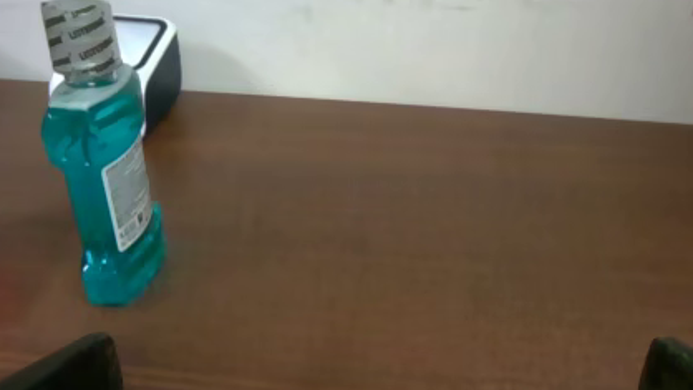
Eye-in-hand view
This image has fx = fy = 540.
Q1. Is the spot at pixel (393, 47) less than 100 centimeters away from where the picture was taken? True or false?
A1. True.

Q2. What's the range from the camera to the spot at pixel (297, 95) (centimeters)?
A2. About 63.6 centimeters.

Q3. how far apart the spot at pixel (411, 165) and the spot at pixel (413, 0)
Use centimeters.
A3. About 19.0 centimeters.

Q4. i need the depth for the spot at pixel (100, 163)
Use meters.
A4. About 0.291 meters.

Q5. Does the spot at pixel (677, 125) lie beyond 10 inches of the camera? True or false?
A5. True.

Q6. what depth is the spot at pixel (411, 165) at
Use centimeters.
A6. About 50.7 centimeters.

